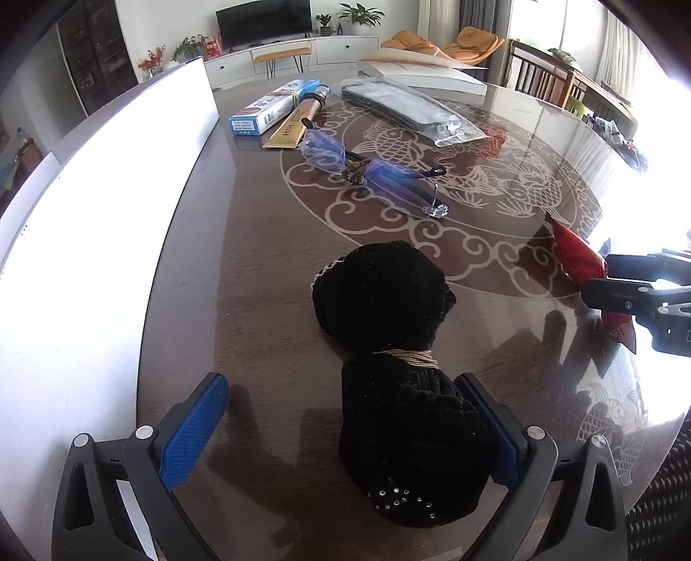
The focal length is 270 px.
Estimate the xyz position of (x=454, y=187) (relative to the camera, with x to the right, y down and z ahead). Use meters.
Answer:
(0.088, -0.086, 0.177)

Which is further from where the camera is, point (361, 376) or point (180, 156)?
point (180, 156)

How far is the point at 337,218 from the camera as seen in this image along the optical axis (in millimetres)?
163

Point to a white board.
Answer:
[87, 207]

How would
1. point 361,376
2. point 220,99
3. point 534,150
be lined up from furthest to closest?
point 220,99
point 534,150
point 361,376

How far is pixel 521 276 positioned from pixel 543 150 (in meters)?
0.251

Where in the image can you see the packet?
(578, 259)

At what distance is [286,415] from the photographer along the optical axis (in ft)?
0.359

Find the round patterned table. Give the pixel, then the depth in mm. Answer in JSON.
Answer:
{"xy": [267, 267], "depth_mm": 147}

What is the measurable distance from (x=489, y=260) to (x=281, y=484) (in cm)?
16.6

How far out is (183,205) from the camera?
7.18 inches

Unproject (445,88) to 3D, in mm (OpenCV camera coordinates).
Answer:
(177, -352, 312)

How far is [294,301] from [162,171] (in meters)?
0.153

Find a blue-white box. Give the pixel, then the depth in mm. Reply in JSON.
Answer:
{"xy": [272, 108], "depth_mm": 222}

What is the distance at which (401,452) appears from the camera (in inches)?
2.85

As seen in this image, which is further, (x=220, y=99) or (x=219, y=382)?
(x=220, y=99)

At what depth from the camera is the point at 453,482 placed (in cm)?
6.4

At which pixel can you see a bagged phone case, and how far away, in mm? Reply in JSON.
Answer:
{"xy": [410, 108], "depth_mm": 233}

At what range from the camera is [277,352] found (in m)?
0.124

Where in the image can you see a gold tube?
[297, 121]

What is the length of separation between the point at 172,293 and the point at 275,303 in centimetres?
7.1

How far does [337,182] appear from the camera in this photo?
181 millimetres

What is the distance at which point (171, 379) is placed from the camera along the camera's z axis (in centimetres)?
11.7
